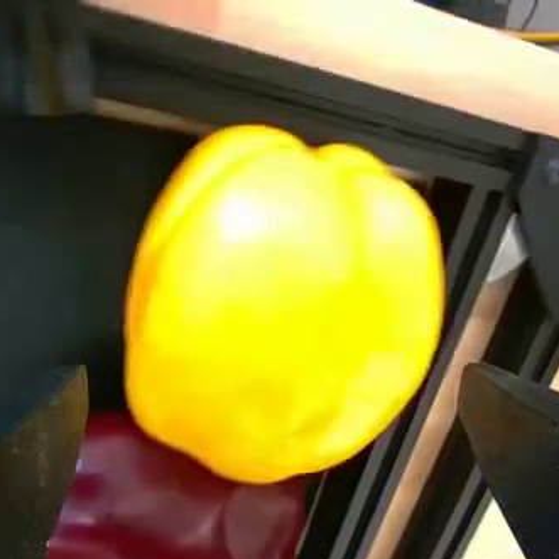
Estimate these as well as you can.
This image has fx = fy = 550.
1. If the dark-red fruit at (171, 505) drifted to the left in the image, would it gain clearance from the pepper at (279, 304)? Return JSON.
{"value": "yes"}
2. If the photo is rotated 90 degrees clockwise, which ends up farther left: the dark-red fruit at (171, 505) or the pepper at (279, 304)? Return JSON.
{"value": "the dark-red fruit"}
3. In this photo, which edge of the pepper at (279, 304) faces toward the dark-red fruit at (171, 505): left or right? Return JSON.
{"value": "left"}
